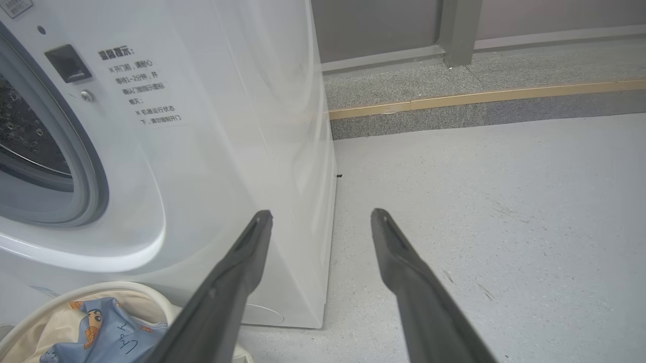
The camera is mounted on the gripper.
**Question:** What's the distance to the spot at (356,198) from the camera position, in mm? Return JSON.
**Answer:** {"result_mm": 705}

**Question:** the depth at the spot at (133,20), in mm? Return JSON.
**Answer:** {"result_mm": 130}

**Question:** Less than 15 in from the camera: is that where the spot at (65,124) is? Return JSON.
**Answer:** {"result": true}

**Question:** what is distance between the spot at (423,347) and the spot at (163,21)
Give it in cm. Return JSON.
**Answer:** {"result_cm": 18.3}

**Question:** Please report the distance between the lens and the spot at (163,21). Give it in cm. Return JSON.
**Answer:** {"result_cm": 13.1}

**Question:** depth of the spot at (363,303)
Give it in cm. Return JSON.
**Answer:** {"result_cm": 48.9}

